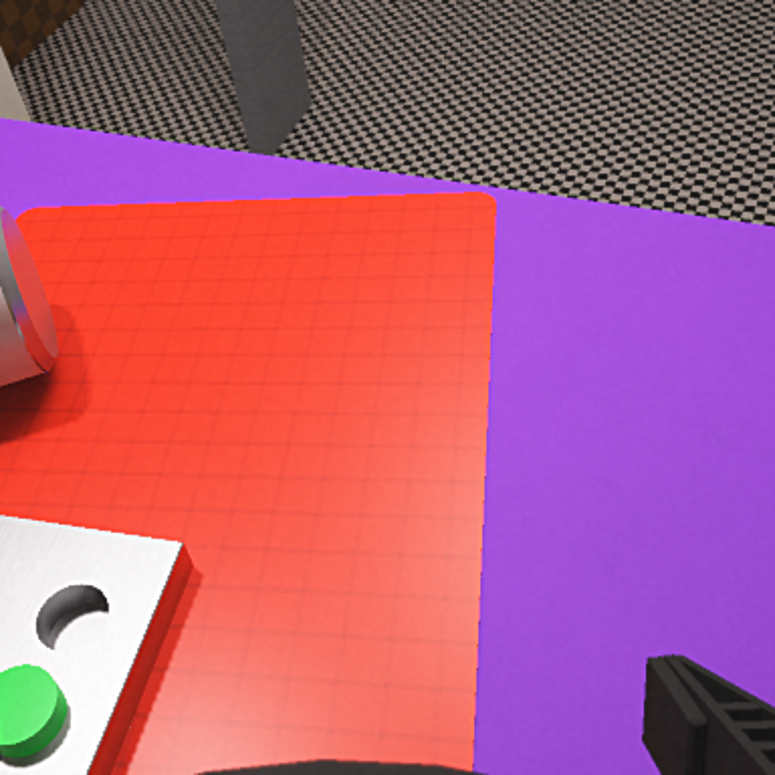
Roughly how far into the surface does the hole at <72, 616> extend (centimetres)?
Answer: 1
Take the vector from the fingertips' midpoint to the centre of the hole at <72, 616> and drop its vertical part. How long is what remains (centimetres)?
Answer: 12
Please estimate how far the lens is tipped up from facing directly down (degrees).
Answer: 43
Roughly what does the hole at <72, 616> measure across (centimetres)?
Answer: 2
